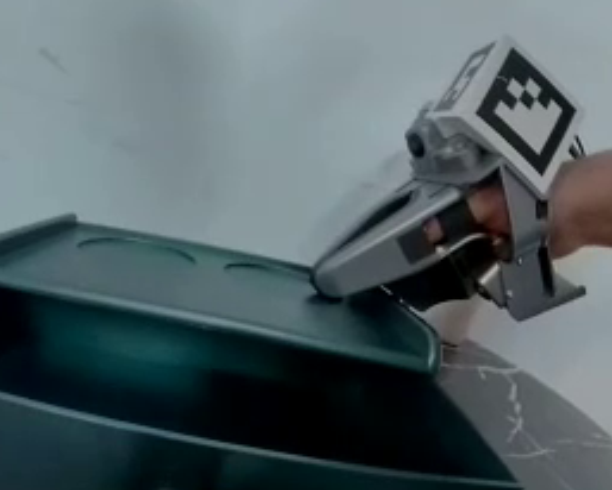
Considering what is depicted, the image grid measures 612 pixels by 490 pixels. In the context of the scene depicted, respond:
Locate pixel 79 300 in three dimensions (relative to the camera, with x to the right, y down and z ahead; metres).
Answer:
(-0.095, 0.021, 0.132)

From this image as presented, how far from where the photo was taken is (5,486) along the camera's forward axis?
0.074 meters

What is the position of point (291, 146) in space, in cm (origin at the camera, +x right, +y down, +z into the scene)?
(-2.0, -17.0, 65.1)

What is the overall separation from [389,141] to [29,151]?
1.658ft

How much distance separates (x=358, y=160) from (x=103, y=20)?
415 millimetres

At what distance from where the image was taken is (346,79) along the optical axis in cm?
62.2

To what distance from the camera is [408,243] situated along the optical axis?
0.230m

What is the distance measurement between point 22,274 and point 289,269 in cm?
19.4

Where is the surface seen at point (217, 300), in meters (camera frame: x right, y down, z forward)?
(-0.042, 0.027, 0.173)

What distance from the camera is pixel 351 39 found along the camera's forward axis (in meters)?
0.616

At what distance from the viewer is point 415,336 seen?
20.2 centimetres

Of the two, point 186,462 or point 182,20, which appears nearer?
point 186,462

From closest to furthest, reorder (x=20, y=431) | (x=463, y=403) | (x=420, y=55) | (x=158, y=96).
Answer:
(x=20, y=431) < (x=463, y=403) < (x=158, y=96) < (x=420, y=55)

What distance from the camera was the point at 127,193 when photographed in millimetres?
477

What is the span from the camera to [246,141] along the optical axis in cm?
67.5

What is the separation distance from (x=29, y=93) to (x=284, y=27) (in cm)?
47.3

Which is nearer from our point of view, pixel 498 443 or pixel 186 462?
pixel 186 462

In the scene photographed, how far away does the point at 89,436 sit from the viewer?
0.265 feet

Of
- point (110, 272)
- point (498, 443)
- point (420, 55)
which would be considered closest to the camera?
point (110, 272)

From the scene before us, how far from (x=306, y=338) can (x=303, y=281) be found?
4.27 inches

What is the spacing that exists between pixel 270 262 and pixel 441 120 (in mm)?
153

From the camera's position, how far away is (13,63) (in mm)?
278

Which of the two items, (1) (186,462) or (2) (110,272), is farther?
(2) (110,272)
